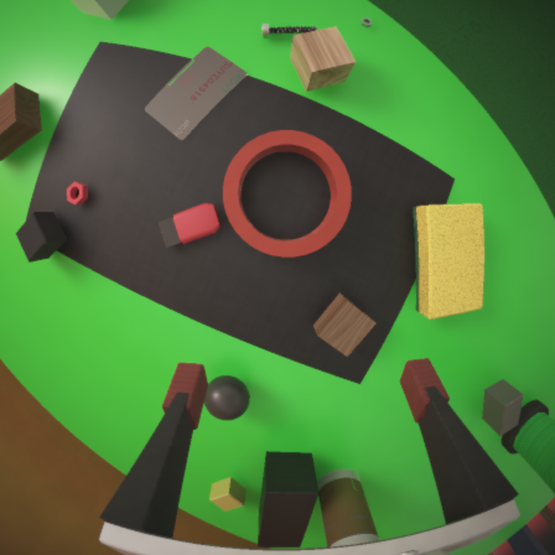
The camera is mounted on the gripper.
Let me check the distance from the nut located at column 73, row 191 to the cube located at column 321, row 58.
0.251 m
Let me check the distance from the sponge located at column 449, row 259 to the plug located at column 190, row 224.
0.222 m
Let me check the distance from the block located at column 343, row 325 to the surface at column 214, row 296.
0.113 m
Let me check the distance from the surface at column 4, row 285 to the ball located at column 227, row 398.
0.299 m
Let me check the distance from the surface at column 167, row 314 to the card located at column 195, row 92.
0.204 m
Let me check the distance from the surface at column 367, row 67 to the surface at column 300, row 9.
0.092 m
Is the card located at column 195, row 92 farther from the camera than the cube located at column 321, row 58, or is it the other way around?
the card
